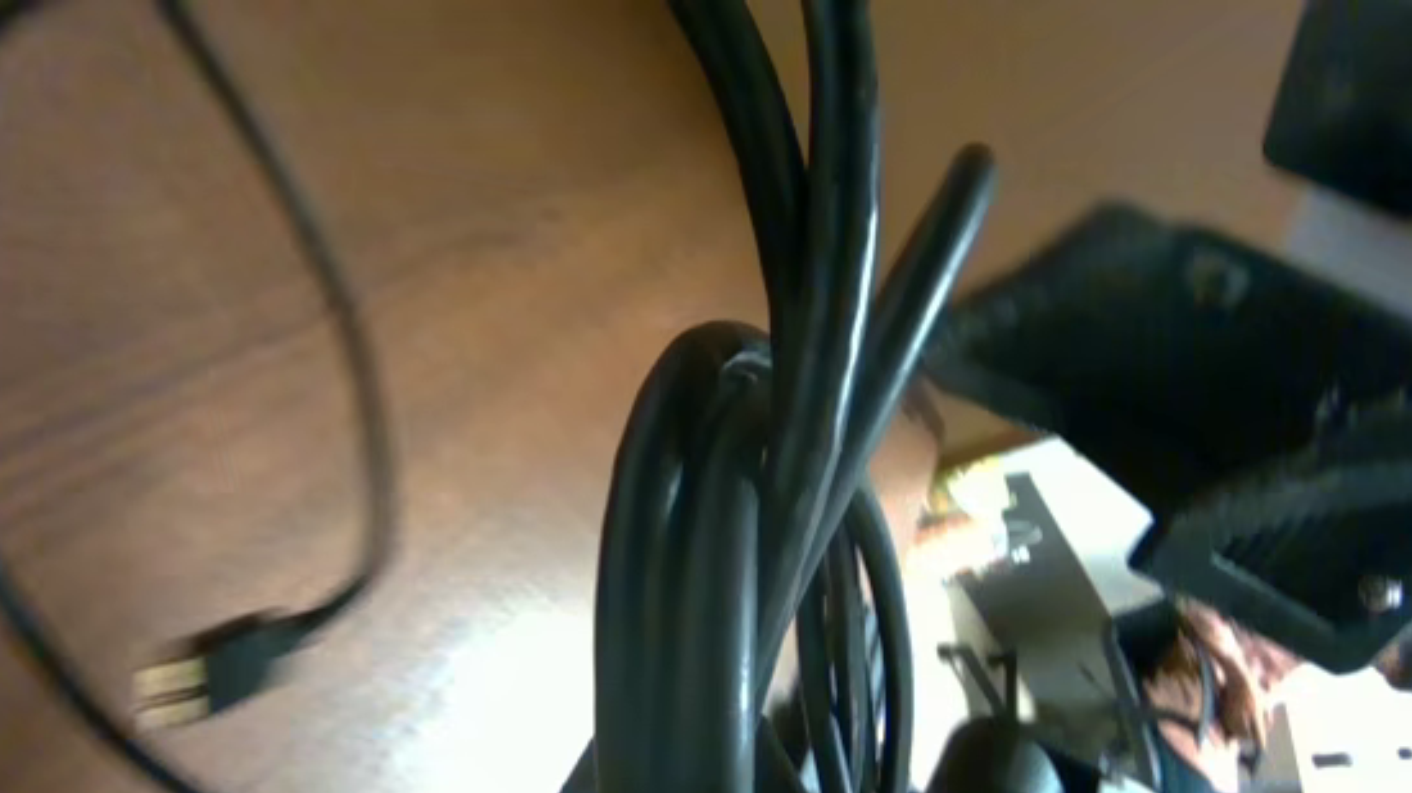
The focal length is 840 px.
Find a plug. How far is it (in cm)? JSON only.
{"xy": [219, 668], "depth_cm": 27.8}
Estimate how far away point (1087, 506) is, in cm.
255.1
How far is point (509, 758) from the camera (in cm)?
35.1
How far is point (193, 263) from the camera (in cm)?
32.0
